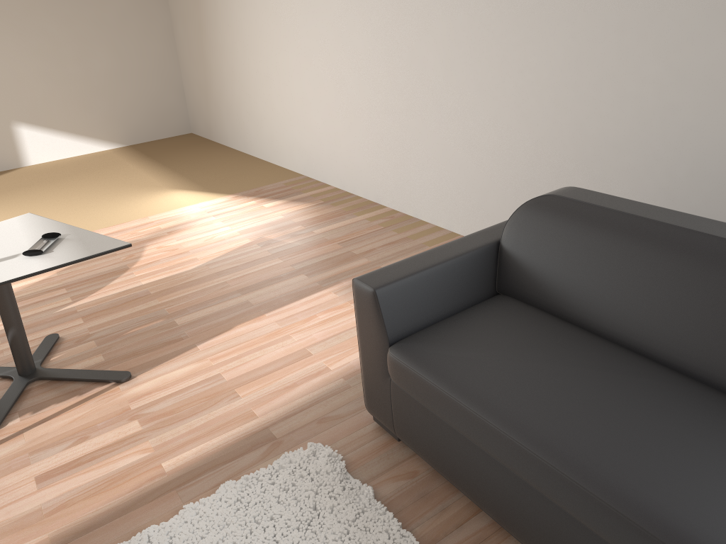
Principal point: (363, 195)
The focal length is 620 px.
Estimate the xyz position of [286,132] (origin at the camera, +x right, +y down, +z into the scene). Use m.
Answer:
(-0.76, -0.62, 6.18)

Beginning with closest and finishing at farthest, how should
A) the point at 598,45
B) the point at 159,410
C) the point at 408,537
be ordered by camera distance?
the point at 408,537 → the point at 159,410 → the point at 598,45

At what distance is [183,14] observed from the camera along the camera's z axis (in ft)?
25.4

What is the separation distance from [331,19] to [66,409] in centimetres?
340

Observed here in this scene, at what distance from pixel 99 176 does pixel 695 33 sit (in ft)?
19.6

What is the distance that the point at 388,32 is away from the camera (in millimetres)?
4415

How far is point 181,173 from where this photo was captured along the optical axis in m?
6.58

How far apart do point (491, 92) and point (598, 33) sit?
806 mm

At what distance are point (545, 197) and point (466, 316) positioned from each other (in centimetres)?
56

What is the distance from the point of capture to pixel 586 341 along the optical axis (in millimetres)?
2091

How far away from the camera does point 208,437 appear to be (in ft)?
8.30

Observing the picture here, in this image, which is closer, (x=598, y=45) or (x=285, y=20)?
(x=598, y=45)

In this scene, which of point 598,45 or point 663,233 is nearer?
point 663,233

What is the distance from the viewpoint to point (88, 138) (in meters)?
7.89

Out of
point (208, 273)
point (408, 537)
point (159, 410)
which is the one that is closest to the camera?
point (408, 537)

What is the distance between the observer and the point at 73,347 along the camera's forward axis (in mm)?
3312

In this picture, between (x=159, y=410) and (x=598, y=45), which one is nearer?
(x=159, y=410)

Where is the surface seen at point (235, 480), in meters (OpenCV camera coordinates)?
(-0.46, 1.03, 2.25)

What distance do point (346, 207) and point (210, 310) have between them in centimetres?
177

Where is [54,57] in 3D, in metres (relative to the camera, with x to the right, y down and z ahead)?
(-3.70, -1.65, 7.48)

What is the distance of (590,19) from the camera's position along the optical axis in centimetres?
306

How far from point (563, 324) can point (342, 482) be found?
96 cm

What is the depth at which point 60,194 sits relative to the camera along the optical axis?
245 inches
